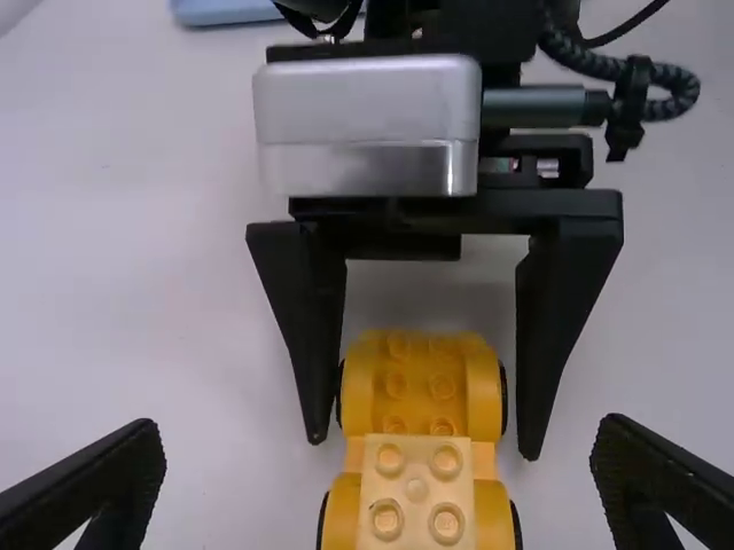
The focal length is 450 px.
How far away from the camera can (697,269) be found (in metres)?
0.208

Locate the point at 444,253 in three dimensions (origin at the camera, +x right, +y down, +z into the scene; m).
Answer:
(0.028, -0.011, 0.187)

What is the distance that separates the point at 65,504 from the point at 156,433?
0.027 m

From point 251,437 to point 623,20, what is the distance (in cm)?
39.8

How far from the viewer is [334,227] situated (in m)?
0.162

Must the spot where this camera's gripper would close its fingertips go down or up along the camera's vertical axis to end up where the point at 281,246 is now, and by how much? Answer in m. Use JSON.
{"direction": "up", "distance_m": 0.045}

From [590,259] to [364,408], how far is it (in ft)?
0.284

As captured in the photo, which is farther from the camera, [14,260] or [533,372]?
[14,260]

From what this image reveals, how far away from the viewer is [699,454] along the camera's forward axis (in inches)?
6.37

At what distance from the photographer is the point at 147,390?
7.79 inches

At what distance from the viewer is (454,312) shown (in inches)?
8.14

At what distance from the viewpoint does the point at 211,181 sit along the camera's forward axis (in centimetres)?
27.9

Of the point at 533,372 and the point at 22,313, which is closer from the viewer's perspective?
the point at 533,372

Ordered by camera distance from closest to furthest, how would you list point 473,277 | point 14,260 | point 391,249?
point 391,249, point 473,277, point 14,260

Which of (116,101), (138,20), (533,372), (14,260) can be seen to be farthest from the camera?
(138,20)

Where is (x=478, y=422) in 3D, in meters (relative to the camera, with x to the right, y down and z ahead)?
(0.034, 0.047, 0.148)

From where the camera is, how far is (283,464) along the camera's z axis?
0.173m

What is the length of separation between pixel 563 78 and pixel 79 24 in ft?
1.504

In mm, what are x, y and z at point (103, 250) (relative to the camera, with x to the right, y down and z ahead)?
(-155, -16, 252)

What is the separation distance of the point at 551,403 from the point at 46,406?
8.31 inches

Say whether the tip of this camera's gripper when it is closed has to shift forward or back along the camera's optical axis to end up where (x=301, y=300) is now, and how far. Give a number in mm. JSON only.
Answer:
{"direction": "forward", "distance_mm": 51}

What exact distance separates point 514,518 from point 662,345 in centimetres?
10.6

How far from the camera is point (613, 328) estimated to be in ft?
0.638

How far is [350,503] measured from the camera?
0.130 m

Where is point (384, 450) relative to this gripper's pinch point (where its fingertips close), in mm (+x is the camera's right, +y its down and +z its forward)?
(2, 18, 41)

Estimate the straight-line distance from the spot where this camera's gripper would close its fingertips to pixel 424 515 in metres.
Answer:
0.044

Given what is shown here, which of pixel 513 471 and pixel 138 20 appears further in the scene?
pixel 138 20
